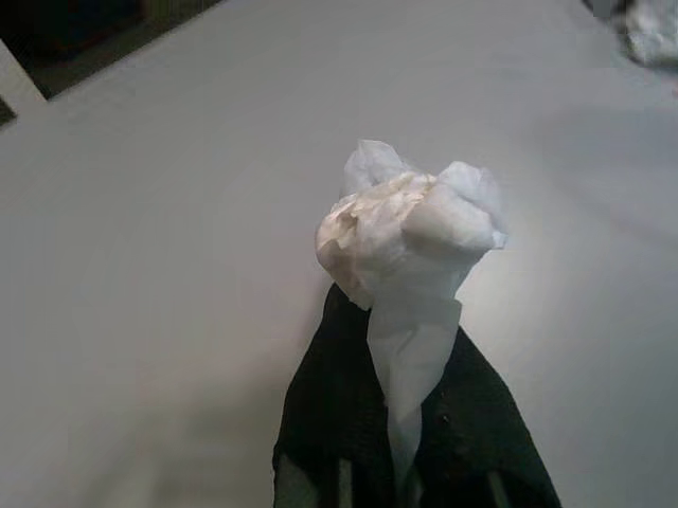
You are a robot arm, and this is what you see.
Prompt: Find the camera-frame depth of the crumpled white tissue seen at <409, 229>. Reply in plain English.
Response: Along the camera's viewing axis, the crumpled white tissue seen at <409, 229> is 6.3 centimeters out.

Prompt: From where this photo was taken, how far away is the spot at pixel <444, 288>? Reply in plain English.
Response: The spot at pixel <444, 288> is at a depth of 6.4 centimeters.

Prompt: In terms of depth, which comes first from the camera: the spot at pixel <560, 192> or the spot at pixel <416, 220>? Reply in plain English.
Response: Between the spot at pixel <416, 220> and the spot at pixel <560, 192>, the nearer to the camera turns out to be the spot at pixel <416, 220>.

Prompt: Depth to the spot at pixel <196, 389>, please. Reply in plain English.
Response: The range from the camera to the spot at pixel <196, 389> is 16.9 centimeters.

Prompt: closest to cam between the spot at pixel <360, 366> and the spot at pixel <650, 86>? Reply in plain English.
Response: When the spot at pixel <360, 366> and the spot at pixel <650, 86> are compared by distance to the camera, the closer is the spot at pixel <360, 366>.

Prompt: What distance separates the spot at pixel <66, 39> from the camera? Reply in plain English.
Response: The estimated depth of the spot at pixel <66, 39> from the camera is 83.4 centimeters.

